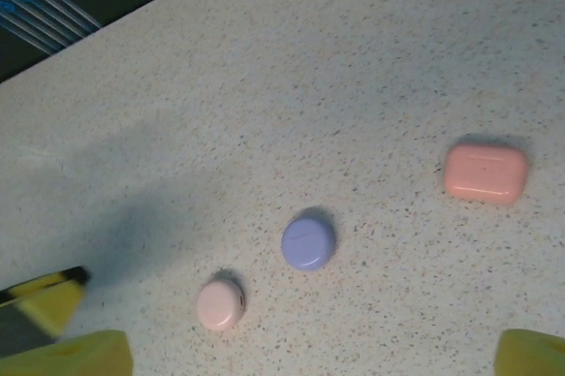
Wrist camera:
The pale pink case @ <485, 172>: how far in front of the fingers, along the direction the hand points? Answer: 20.1 centimeters
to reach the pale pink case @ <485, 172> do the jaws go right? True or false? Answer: True
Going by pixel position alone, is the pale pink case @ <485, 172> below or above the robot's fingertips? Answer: Above
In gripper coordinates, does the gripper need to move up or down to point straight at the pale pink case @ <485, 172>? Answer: Down
